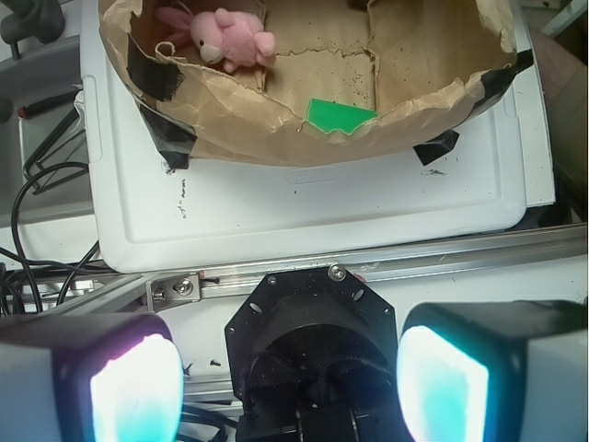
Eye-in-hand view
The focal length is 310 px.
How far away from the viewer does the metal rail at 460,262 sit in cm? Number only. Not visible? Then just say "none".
27.8
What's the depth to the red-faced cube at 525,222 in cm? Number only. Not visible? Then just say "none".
none
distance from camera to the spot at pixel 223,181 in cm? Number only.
27.8
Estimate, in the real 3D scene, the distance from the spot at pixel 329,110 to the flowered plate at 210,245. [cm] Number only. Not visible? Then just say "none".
none
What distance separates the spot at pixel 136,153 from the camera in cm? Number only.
27.7
